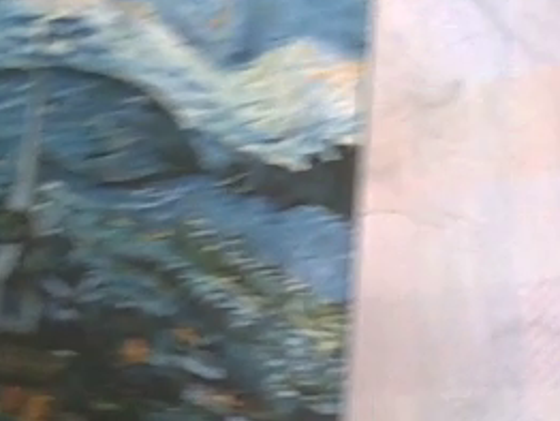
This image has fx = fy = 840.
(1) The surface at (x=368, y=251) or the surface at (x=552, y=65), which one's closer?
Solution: the surface at (x=368, y=251)
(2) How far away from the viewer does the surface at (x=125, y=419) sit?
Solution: approx. 9.4 centimeters
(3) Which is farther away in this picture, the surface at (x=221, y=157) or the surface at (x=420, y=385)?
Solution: the surface at (x=420, y=385)
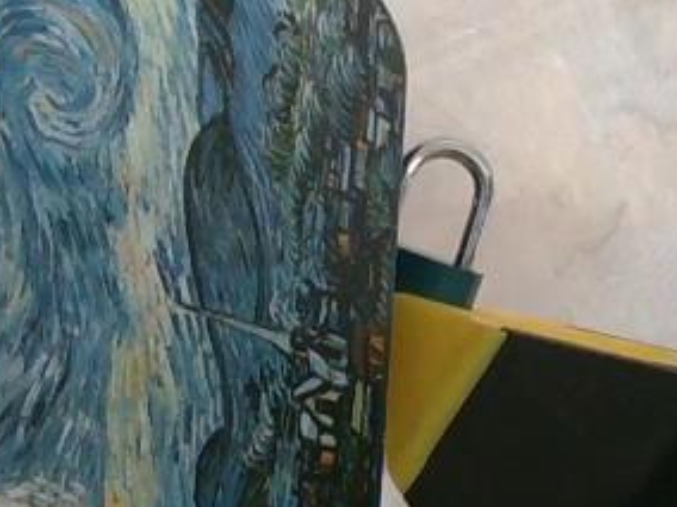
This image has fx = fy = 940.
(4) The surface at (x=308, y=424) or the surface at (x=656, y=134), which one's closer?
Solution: the surface at (x=308, y=424)
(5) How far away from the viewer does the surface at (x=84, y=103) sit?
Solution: approx. 11.9 centimeters
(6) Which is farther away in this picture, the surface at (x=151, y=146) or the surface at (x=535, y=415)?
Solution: the surface at (x=535, y=415)
